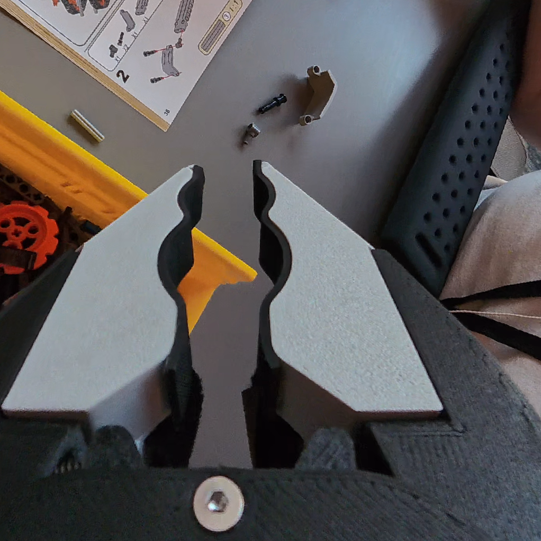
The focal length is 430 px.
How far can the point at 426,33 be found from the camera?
0.40m

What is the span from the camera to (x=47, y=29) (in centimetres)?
21.6

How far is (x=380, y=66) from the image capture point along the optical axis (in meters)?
0.38

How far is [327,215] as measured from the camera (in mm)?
108

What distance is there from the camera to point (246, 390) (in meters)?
0.34

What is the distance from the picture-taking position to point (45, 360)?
72 mm

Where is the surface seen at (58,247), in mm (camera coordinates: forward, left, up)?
(227, 118, 14)

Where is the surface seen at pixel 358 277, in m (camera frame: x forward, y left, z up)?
(0.091, -0.018, -0.001)

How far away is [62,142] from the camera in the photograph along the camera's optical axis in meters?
0.15

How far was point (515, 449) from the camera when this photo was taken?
6.7 centimetres

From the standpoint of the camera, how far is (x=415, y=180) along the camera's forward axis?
38.2 cm

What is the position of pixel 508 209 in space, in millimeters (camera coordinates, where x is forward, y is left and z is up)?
(414, -218, 60)
